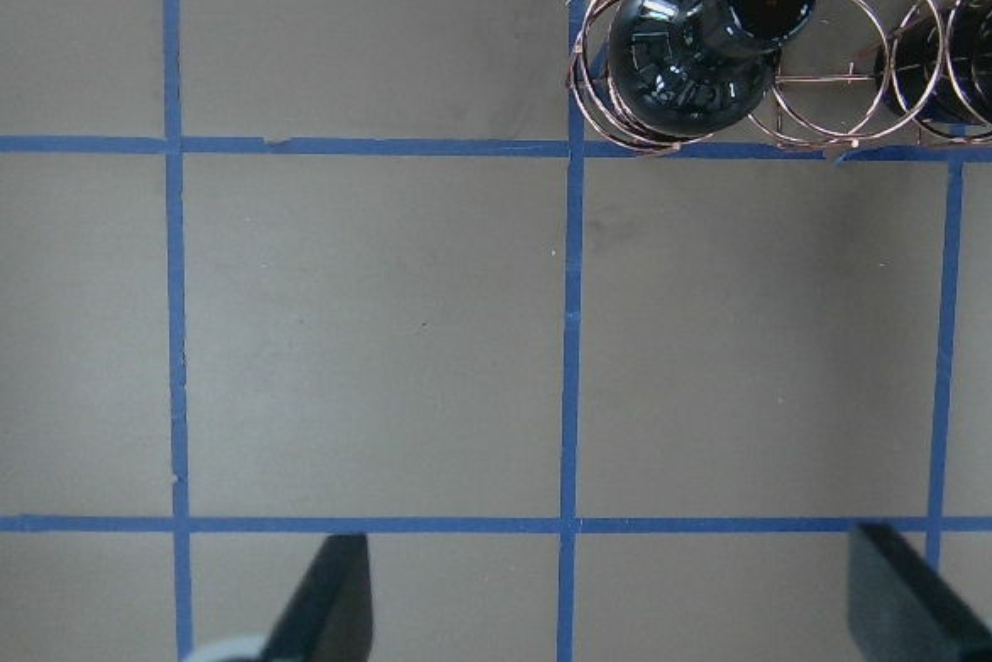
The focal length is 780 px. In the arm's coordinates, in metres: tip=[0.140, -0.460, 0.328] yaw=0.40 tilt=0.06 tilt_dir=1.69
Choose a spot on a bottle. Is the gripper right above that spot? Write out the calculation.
Bottle: pixel (708, 77)
Going straight down, the gripper lands at: (558, 332)
Error right in the picture: about 0.055 m
Error up in the picture: about 0.122 m
Picture right, in the arm's axes = (cos(yaw), sin(yaw)) = (cos(0.40), sin(0.40)) = (0.921, 0.389)
Picture up, in the arm's axes = (-sin(yaw), cos(yaw)) = (-0.389, 0.921)
Move = error right * picture right + error up * picture up = 0.055 * (0.921, 0.389) + 0.122 * (-0.389, 0.921) = (0.003, 0.134) m
New position = tip + move = (0.140, -0.460) + (0.003, 0.134) = (0.143, -0.326) m
Length of the move = sqrt(0.003^2 + 0.134^2) = 0.134 m
Lined up (within 0.02 m)? 0.134 >= 0.02, so no
